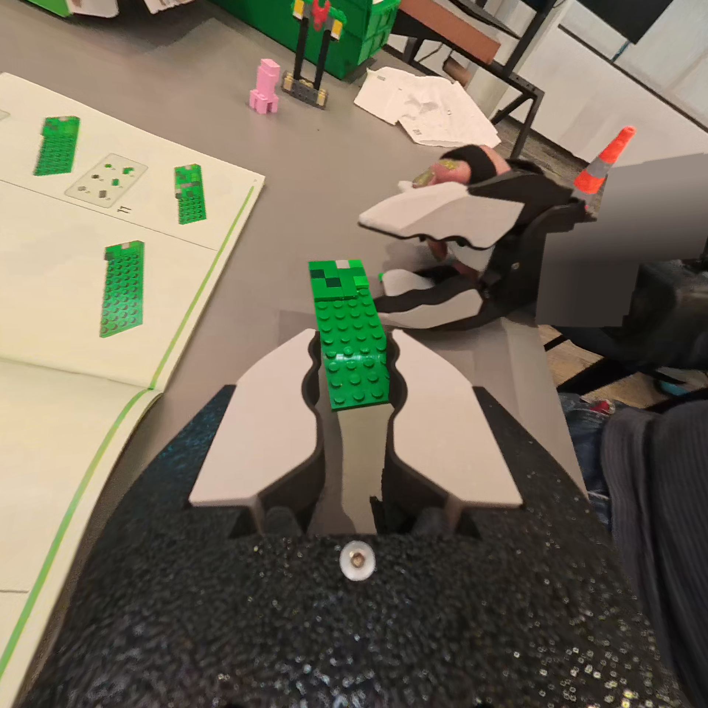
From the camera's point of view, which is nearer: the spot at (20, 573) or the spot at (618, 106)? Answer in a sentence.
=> The spot at (20, 573) sits closer.
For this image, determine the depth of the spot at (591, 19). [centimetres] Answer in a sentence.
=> The depth is 272.4 centimeters.
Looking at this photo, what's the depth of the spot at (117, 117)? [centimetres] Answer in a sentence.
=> I'd say 23.0 centimeters.
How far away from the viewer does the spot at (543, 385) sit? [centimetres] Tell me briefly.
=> Depth: 25.7 centimeters.
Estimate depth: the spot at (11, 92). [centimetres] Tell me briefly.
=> Looks like 20.1 centimeters.
